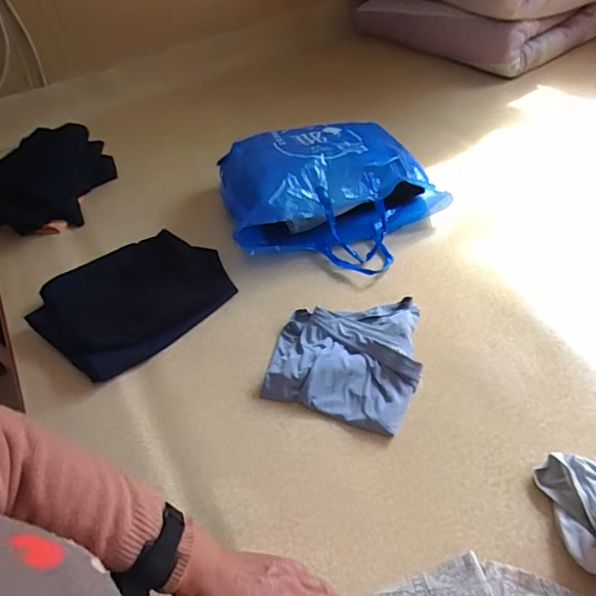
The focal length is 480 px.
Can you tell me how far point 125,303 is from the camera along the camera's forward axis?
2.659 feet

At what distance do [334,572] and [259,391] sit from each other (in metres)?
0.266

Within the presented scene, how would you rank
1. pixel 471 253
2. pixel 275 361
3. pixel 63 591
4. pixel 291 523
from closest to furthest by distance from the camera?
pixel 63 591, pixel 291 523, pixel 275 361, pixel 471 253

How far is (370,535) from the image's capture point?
1.897ft

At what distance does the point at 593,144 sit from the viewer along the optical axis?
3.514 ft

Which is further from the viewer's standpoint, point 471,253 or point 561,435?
point 471,253

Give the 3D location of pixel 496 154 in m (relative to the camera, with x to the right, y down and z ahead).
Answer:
(0.446, -0.322, 1.078)

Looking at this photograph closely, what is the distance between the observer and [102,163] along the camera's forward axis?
1.186 meters

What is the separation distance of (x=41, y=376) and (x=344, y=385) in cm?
49.1

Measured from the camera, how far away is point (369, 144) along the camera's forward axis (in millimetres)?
957

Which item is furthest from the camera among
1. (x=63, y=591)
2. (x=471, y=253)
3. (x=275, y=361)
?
(x=471, y=253)

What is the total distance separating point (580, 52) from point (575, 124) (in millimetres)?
530

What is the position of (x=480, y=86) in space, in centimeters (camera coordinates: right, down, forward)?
(51.5, -59.5, 135.4)

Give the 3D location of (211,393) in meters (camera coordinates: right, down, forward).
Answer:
(-0.133, 0.146, 0.732)

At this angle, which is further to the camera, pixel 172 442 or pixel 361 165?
pixel 361 165

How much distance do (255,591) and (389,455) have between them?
26.2cm

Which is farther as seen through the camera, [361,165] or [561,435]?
[361,165]

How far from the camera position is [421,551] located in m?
0.563

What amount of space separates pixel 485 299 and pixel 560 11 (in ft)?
3.336

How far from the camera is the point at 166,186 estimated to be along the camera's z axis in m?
1.640

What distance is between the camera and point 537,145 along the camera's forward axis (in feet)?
3.521

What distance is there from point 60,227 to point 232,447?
26.74 inches

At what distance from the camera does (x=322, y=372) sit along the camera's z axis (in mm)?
705
